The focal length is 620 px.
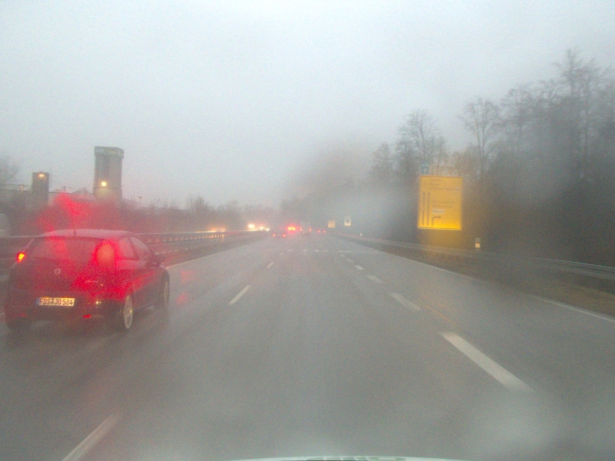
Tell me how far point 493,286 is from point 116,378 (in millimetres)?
37864

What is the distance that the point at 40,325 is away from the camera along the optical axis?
23.4 feet

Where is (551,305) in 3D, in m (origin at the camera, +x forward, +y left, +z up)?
(13.13, -5.21, -1.53)

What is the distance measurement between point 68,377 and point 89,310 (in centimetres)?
94

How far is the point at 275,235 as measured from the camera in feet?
244

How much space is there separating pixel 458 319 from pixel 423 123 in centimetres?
1292

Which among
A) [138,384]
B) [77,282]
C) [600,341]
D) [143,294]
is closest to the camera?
[138,384]

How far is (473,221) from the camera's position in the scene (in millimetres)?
41993

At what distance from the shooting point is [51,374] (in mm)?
7063

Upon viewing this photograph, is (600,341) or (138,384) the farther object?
(600,341)

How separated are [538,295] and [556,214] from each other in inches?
884

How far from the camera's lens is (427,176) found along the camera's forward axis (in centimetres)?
4233

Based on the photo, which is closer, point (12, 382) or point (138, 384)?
point (138, 384)

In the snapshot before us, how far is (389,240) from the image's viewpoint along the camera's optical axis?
42.6 m

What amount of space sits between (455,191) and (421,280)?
20.5ft

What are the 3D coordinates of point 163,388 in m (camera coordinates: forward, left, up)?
(6.01, 1.38, -1.45)

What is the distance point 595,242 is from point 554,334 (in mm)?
21298

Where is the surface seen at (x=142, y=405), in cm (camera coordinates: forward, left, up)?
(545, 144, -146)

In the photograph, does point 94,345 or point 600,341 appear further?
point 600,341

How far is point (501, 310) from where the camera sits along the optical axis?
4116 cm

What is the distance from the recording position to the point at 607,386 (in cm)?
622

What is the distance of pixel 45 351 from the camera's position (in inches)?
278

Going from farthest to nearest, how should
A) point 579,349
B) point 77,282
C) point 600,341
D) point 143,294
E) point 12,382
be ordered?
1. point 143,294
2. point 600,341
3. point 579,349
4. point 77,282
5. point 12,382
